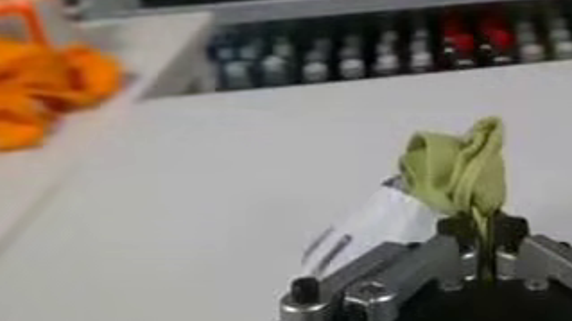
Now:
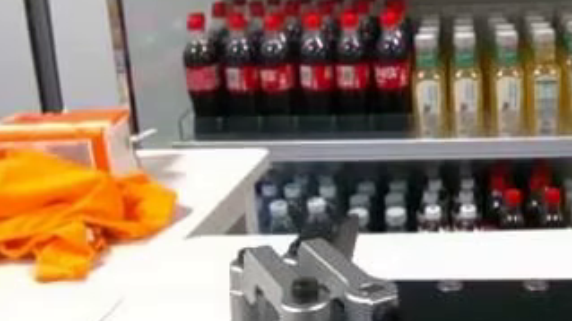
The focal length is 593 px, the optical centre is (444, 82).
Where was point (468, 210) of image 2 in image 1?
[422, 58]
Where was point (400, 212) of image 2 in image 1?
[355, 64]
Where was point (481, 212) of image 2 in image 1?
[434, 59]
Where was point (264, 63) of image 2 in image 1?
out of view
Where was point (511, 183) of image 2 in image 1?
[463, 29]
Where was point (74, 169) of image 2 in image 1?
[10, 45]
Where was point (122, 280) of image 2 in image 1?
[77, 147]
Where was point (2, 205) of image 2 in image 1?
out of view
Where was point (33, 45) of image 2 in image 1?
out of view
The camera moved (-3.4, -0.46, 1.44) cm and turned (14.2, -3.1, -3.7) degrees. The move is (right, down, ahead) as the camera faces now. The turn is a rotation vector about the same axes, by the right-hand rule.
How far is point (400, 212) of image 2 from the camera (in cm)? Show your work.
Same point in image 1: (355, 64)
Lens distortion: small
Without the rotation = (355, 64) rotated by (-14.2, 3.1, 3.7) degrees = (383, 208)
Shift in x = 383 - 400 = -17 px
Pixels from centre = 383 - 444 = -61 px
Depth = (focal length * move right - pixels from centre * move ahead) / shift = (593 * (-3.4) - (-61) * 1.44) / (-17) = (-2016.2 - (-87.84)) / (-17) = -1928.36 / (-17) = 113.4 cm
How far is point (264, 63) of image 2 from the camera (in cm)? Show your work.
Same point in image 1: out of view, so can't triangulate
Estimated depth: about 107.4 cm
